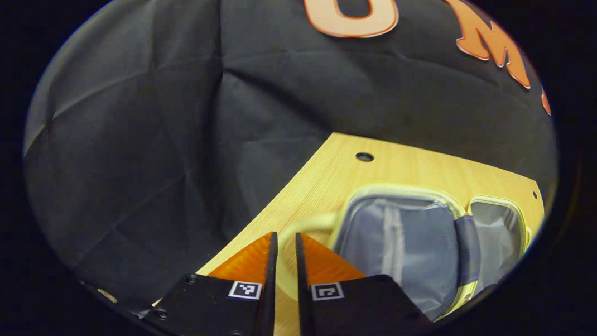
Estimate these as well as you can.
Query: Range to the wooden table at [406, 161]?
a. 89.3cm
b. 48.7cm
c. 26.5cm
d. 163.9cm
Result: b. 48.7cm
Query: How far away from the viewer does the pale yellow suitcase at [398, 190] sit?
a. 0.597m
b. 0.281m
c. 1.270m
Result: b. 0.281m
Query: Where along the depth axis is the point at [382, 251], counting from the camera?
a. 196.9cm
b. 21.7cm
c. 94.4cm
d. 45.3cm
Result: b. 21.7cm
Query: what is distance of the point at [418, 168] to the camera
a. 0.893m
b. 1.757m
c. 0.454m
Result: c. 0.454m
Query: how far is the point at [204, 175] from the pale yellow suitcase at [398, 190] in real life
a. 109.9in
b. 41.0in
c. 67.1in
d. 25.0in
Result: d. 25.0in
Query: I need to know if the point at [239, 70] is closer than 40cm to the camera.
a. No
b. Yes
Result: a. No
